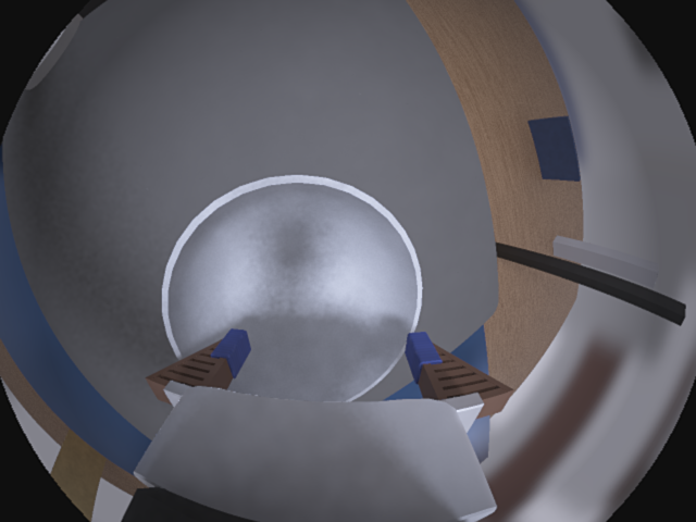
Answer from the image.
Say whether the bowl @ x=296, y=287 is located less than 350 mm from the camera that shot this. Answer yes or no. yes
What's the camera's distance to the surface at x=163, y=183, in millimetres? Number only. 99
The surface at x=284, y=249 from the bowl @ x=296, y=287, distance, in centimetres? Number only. 2.6
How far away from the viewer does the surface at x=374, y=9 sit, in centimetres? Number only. 10.6
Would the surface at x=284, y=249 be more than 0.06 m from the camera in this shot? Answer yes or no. yes
